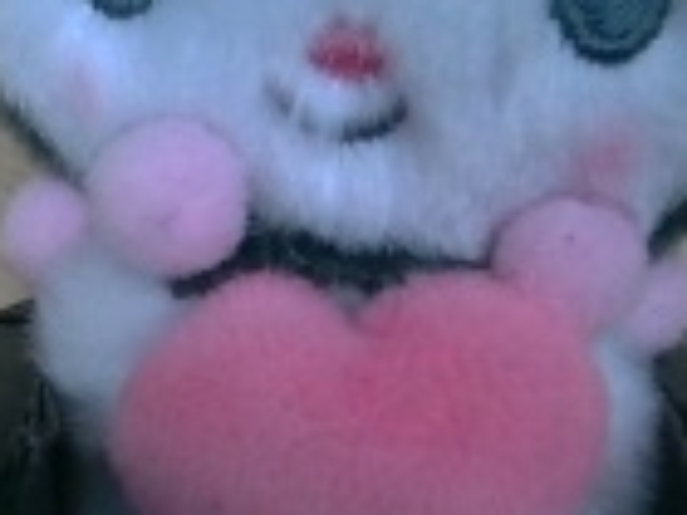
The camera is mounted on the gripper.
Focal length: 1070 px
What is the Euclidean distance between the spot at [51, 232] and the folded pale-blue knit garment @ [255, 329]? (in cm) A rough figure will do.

not found

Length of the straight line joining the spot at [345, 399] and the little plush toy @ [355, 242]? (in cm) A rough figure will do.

approx. 1 cm

